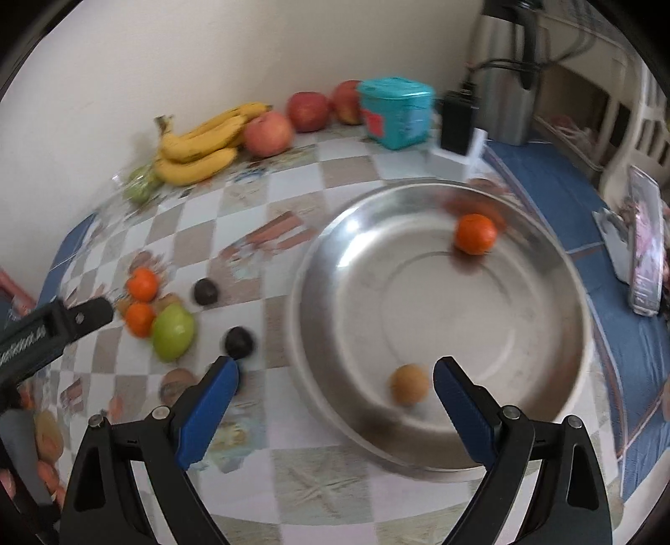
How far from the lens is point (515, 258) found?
18.8 centimetres

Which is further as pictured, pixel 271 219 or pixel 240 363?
pixel 271 219

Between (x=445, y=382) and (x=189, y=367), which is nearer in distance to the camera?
(x=445, y=382)

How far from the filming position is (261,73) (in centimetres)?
31.9

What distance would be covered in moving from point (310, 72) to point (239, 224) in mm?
320

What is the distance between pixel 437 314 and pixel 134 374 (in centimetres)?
29.5

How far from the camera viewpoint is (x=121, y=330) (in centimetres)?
22.8

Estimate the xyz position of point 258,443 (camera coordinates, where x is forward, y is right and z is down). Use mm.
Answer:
(155, -54, 111)

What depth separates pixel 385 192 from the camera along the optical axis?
209 millimetres

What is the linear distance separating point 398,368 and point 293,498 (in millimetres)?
119

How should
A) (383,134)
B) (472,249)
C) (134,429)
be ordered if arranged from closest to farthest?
(134,429)
(472,249)
(383,134)

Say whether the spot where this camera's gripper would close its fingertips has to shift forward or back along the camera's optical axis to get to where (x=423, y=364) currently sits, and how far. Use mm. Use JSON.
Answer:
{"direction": "forward", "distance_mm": 38}

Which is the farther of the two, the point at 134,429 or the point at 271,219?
the point at 271,219

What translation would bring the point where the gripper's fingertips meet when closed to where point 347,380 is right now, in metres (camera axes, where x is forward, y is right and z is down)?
(0.036, 0.008, 0.025)

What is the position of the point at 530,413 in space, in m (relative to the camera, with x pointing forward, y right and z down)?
(0.121, 0.134, 0.085)

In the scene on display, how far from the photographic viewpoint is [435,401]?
0.151m

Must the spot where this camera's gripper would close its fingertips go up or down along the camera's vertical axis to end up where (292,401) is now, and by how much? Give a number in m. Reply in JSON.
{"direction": "down", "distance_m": 0.044}

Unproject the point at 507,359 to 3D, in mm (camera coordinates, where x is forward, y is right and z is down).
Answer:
(154, 129, 53)

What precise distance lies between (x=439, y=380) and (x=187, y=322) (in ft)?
0.633

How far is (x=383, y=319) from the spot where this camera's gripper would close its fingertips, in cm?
7.1

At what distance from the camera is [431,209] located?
21.7 cm

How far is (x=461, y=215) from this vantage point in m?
0.211

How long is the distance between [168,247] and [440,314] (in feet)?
1.036

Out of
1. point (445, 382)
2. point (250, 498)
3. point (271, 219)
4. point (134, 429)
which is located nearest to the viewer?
point (134, 429)

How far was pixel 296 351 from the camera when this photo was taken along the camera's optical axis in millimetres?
153

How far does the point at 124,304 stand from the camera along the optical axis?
8.75 inches

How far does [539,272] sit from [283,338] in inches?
8.85
